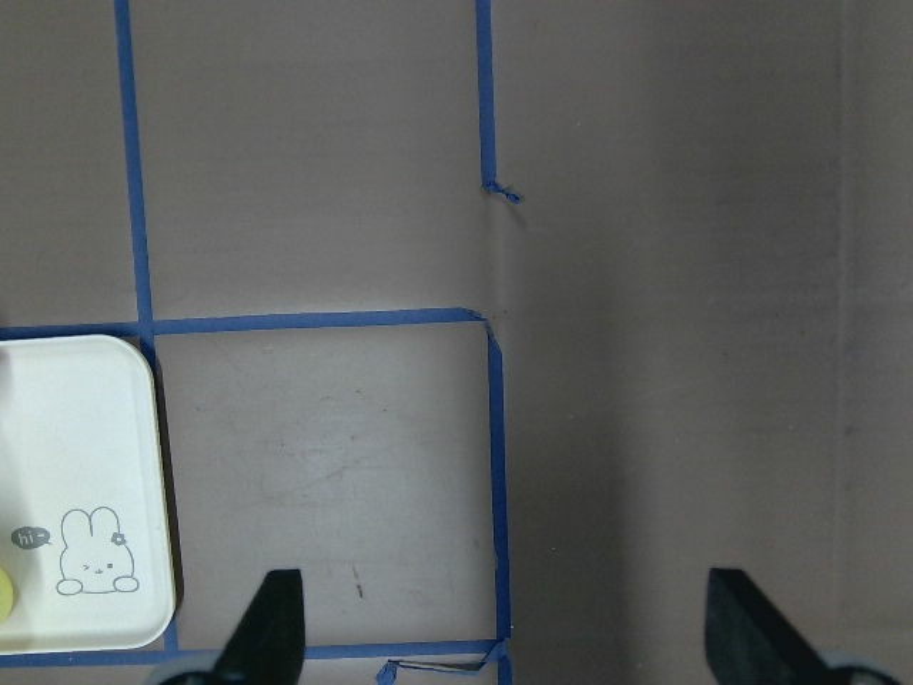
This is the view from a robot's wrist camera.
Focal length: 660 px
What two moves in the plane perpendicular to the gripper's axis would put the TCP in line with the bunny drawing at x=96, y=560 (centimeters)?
It's 27.3 centimeters left and 13.0 centimeters down.

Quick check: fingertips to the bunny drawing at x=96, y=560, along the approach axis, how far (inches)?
11.6 inches or so.

